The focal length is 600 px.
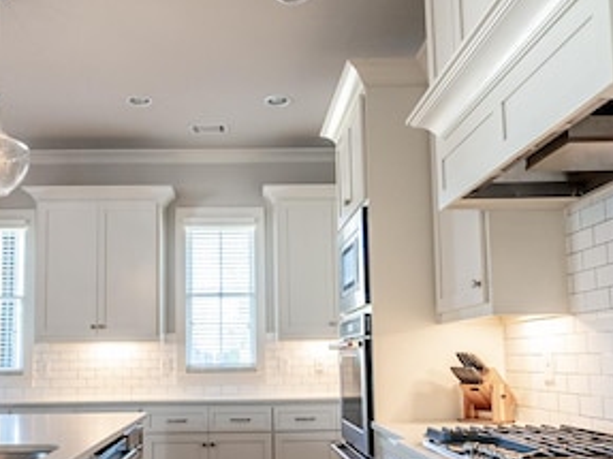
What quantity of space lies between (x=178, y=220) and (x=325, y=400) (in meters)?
1.93

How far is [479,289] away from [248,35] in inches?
76.3

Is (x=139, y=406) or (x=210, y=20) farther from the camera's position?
(x=139, y=406)

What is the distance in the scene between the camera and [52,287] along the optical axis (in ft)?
14.9

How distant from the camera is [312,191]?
4904 millimetres

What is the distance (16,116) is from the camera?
4362mm

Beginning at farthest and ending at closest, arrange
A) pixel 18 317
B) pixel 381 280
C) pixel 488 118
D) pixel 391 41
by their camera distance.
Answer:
pixel 18 317, pixel 391 41, pixel 381 280, pixel 488 118

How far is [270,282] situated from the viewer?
16.5 ft

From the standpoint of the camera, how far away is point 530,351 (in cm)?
261

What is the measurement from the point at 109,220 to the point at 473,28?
140 inches

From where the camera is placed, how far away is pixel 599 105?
143 centimetres

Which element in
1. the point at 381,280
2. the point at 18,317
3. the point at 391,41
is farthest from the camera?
the point at 18,317

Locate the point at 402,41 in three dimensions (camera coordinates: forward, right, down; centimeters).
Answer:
(365, 52, -103)

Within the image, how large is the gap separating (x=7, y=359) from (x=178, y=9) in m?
3.19

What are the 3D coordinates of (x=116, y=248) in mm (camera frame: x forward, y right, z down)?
(4678, -1517, 164)

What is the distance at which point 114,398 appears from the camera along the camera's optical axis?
460 centimetres

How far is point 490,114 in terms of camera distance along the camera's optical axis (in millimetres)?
1863

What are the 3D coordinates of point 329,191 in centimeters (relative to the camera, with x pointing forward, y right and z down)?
(489, 16, -28)

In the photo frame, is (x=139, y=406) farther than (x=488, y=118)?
Yes

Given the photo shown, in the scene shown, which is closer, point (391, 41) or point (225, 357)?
point (391, 41)

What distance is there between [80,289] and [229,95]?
6.21 ft

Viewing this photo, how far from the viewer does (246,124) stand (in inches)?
186

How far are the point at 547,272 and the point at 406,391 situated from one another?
0.84 m
